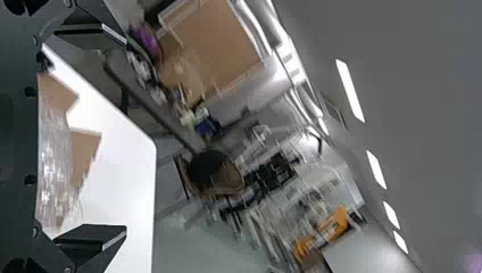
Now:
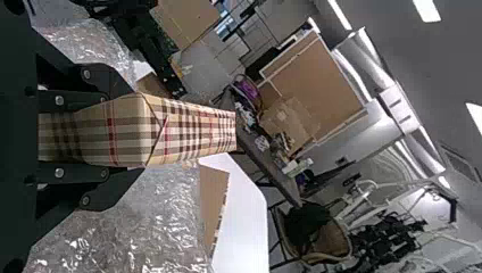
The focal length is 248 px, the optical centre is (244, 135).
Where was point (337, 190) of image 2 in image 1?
[239, 137]
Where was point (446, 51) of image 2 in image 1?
[324, 14]
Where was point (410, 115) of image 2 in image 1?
[298, 68]
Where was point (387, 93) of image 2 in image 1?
[280, 47]
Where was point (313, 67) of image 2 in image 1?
[214, 17]
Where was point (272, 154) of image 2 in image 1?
[170, 106]
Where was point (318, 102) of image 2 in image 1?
[220, 54]
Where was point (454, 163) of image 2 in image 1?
[328, 109]
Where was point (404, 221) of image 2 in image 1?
[287, 157]
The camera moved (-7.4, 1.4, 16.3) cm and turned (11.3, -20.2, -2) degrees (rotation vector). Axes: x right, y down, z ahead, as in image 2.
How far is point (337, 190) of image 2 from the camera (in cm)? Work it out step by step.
Match in image 1: (239, 137)
Lens distortion: small
With the camera's turn undone = (239, 137) rotated by (-11.3, 20.2, 2) degrees = (330, 190)
Disparity in x = 330 - 337 = -7 px, too small to triangulate
Depth by eye ≈ 445.1 cm
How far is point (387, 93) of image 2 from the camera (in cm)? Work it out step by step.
Match in image 1: (280, 47)
Lens distortion: small
With the camera's turn undone = (280, 47) rotated by (-11.3, 20.2, 2) degrees = (377, 95)
Disparity in x = 377 - 387 = -10 px
Pixels from centre = 377 - 244 = 133 px
Depth = (focal length * move right - pixels from centre * move ahead) / disparity = (248 * (-7.4) - 133 * 16.3) / (-10) = (-1835.2 - 2167.9) / (-10) = -4003.1 / (-10) = 400.3 cm
